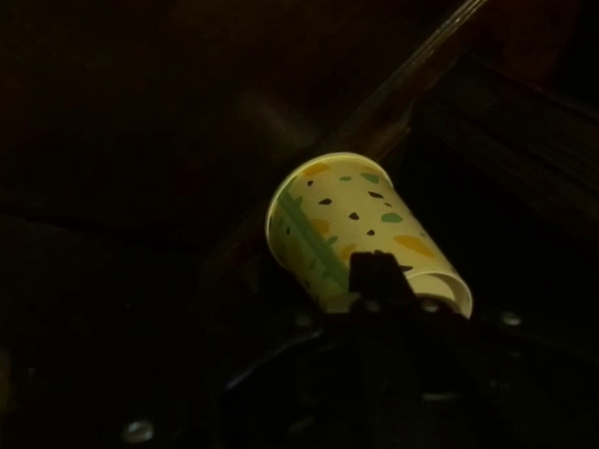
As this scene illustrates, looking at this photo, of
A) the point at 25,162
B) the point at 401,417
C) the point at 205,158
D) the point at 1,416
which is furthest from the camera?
the point at 205,158

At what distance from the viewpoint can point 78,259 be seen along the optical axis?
250mm

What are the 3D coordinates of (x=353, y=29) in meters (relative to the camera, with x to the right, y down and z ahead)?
(0.029, -0.105, 0.266)

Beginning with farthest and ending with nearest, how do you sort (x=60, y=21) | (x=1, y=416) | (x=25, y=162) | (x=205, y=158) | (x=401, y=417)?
1. (x=205, y=158)
2. (x=25, y=162)
3. (x=60, y=21)
4. (x=1, y=416)
5. (x=401, y=417)

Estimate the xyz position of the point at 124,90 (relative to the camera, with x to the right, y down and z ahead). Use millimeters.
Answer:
(-84, -65, 235)

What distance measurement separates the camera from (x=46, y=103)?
0.737ft

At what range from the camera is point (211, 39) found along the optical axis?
0.238 m

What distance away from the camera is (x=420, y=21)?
279mm

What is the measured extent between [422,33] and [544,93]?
0.251 feet

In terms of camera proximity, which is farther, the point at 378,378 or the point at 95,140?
the point at 95,140

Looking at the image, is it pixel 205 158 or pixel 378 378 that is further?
pixel 205 158

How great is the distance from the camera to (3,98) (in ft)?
0.709

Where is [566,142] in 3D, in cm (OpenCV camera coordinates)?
(12.3, -3.8, 23.1)

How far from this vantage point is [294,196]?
0.284 m

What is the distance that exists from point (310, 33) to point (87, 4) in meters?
0.107

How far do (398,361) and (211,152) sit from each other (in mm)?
202

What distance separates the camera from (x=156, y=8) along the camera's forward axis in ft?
0.724

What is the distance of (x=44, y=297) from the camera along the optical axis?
0.211 meters

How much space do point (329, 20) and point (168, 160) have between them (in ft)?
0.371

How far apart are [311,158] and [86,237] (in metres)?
0.137

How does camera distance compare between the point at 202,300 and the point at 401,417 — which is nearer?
the point at 401,417

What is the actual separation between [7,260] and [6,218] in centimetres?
3.8

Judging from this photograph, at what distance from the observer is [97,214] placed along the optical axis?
268 millimetres
